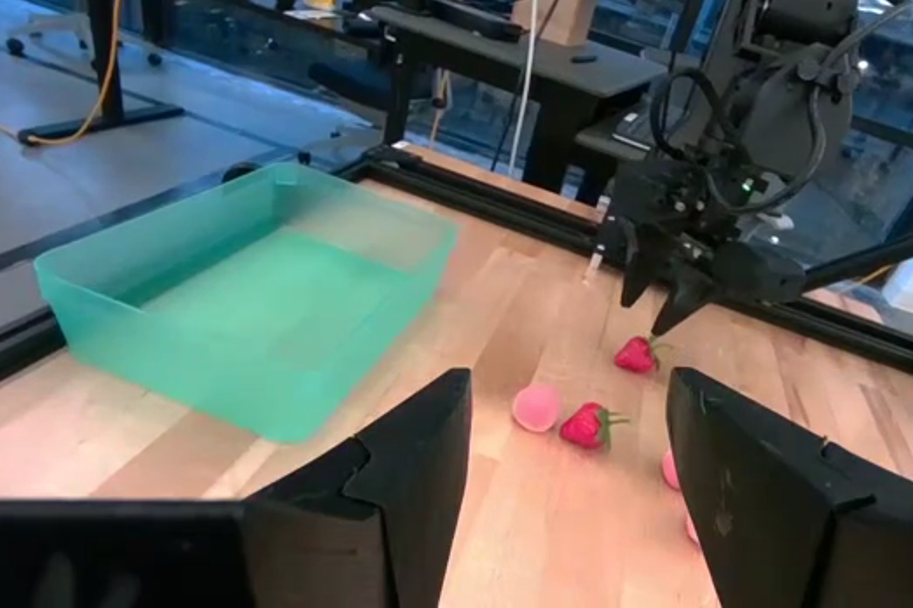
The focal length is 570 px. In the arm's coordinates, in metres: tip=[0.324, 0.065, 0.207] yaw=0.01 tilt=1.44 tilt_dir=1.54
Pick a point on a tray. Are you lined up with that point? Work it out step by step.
Tray: at (238, 294)
Going straight down, the gripper lands: below the picture
Gap right in the picture ≈ -0.191 m
Gap up in the picture ≈ 0.311 m
Picture right, in the arm's axes = (cos(yaw), sin(yaw)) = (cos(0.01), sin(0.01)) = (1.000, 0.010)
Picture up, in the arm's axes = (-sin(yaw), cos(yaw)) = (-0.010, 1.000)
Move = gap right * picture right + gap up * picture up = -0.191 * (1.000, 0.010) + 0.311 * (-0.010, 1.000) = (-0.194, 0.309) m
Target = tip + move = (0.324, 0.065) + (-0.194, 0.309) = (0.130, 0.374) m
Length of the move = sqrt((-0.194)^2 + 0.309^2) = 0.365 m
Lined up (within 0.02 m)? 0.365 >= 0.02, so no
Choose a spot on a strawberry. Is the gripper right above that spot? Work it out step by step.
Strawberry: at (636, 353)
Going straight down, the gripper lands: below the picture
Gap right in the picture ≈ 0.146 m
Gap up in the picture ≈ 0.340 m
Picture right, in the arm's axes = (cos(yaw), sin(yaw)) = (cos(0.01), sin(0.01)) = (1.000, 0.010)
Picture up, in the arm's axes = (-sin(yaw), cos(yaw)) = (-0.010, 1.000)
Move = gap right * picture right + gap up * picture up = 0.146 * (1.000, 0.010) + 0.340 * (-0.010, 1.000) = (0.143, 0.341) m
Target = tip + move = (0.324, 0.065) + (0.143, 0.341) = (0.467, 0.406) m
Length of the move = sqrt(0.143^2 + 0.341^2) = 0.370 m
Lined up (within 0.02 m)? 0.370 >= 0.02, so no
